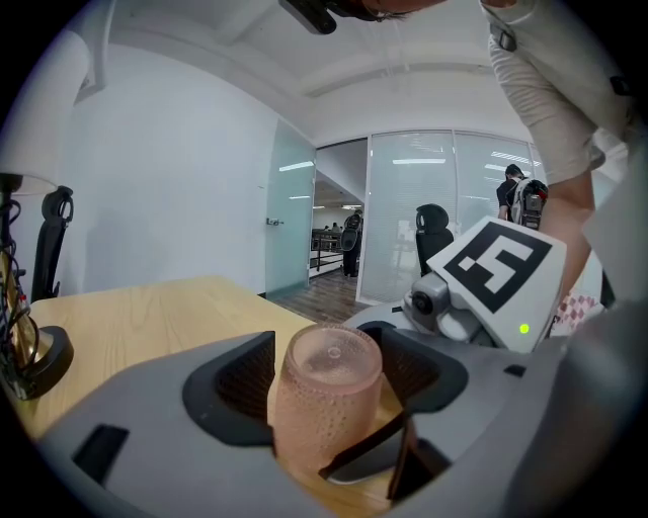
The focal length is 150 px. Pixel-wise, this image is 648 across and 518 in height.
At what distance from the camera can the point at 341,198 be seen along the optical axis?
3.70 metres

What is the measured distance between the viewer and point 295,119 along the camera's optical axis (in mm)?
1759

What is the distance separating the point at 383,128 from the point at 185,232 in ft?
8.39

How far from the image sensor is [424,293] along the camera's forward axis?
0.09m

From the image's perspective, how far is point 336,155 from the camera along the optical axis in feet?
8.33

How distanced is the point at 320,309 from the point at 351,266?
1.52m

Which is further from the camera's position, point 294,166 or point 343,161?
point 343,161

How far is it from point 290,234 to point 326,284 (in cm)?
119.2

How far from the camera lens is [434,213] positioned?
0.81 metres

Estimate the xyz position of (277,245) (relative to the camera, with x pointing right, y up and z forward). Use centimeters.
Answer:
(-62.6, 16.6, 191.3)

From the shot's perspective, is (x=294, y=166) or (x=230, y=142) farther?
(x=294, y=166)

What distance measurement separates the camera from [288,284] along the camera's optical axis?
7.066 feet

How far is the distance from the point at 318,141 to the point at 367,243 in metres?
1.83

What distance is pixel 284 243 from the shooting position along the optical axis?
6.542 feet

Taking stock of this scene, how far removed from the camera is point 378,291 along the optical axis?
6.475ft

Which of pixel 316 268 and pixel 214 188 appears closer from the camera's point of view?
pixel 214 188

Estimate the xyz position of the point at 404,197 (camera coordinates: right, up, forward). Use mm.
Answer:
(943, 733, 1662)

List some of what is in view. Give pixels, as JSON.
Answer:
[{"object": "upside-down pink dimpled plastic cup", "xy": [326, 406]}]
